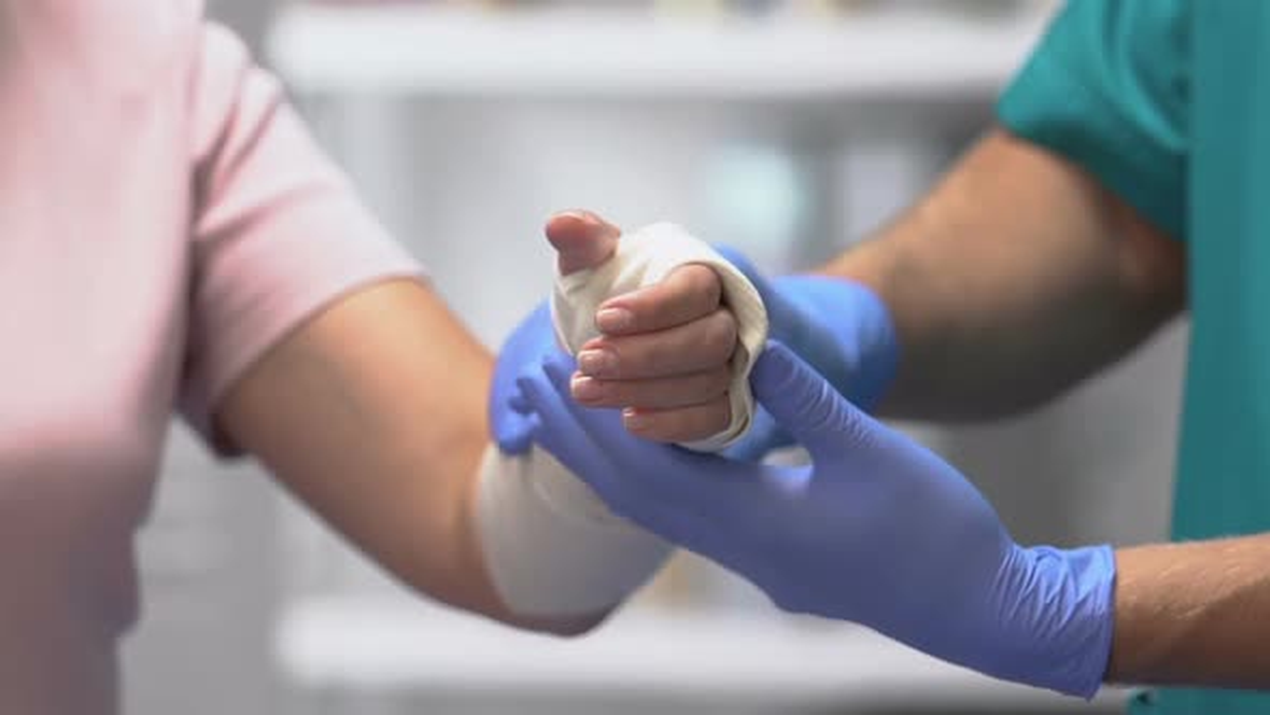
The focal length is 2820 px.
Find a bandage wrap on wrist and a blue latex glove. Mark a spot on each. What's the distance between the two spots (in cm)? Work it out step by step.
Bandage wrap on wrist: at (552, 500), depth ≈ 107.5 cm
Blue latex glove: at (853, 530), depth ≈ 95.8 cm
Difference across the image ≈ 10.6 cm
Depth difference = 107.5 - 95.8 = 11.7 cm
Distance = √(difference across the image² + depth difference²) = √(10.6² + 11.7²) = 15.8 cm
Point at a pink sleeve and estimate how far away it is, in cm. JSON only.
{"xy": [263, 229], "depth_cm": 112.4}
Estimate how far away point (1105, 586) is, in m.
0.958
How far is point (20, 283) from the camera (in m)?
1.073
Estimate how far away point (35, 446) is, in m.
1.055
